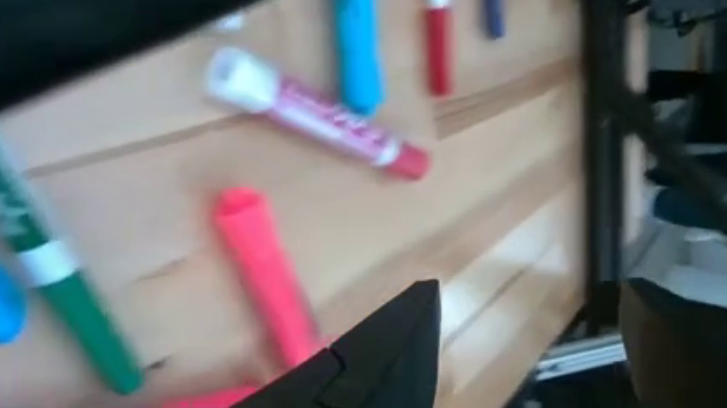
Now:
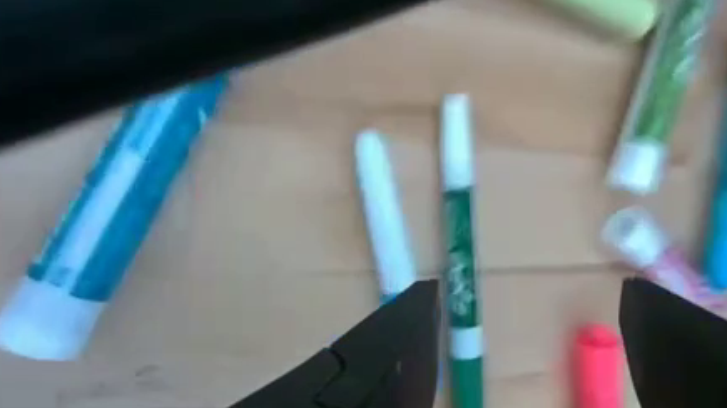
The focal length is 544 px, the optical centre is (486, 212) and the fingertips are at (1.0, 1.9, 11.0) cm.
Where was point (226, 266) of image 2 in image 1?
out of view
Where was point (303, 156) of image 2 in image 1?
out of view
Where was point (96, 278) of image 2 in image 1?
out of view
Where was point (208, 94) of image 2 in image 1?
out of view
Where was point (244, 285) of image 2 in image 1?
out of view
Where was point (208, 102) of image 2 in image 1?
out of view
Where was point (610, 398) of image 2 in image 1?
[272, 255]
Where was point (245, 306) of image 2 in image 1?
out of view
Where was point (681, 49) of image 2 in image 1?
out of view
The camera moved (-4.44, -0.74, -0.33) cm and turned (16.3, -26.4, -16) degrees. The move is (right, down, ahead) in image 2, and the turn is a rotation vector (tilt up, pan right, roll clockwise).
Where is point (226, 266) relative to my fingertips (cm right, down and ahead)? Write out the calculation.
Same point in image 1: out of view, so can't triangulate
Depth: about 15.6 cm
Right of the camera = (x - centre x) * depth / focal length = (226 - 486) * 15.6 / 544 = -7.5 cm
Down from the camera = (y - centre y) * depth / focal length = (266 - 212) * 15.6 / 544 = 1.5 cm
Offset = (right, down, depth) - fingertips = (-7.5, 1.5, 15.6) - (1.0, 1.9, 11.0) = (-8.5, -0.4, 4.6) cm
Between the fingers? no
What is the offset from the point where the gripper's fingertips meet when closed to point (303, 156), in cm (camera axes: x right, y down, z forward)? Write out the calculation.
Same point in image 1: out of view, so can't triangulate
Depth: about 16.2 cm
Right of the camera = (x - centre x) * depth / focal length = (303 - 486) * 16.2 / 544 = -5.4 cm
Down from the camera = (y - centre y) * depth / focal length = (156 - 212) * 16.2 / 544 = -1.7 cm
Offset = (right, down, depth) - fingertips = (-5.4, -1.7, 16.2) - (1.0, 1.9, 11.0) = (-6.4, -3.6, 5.2) cm
Between the fingers? no
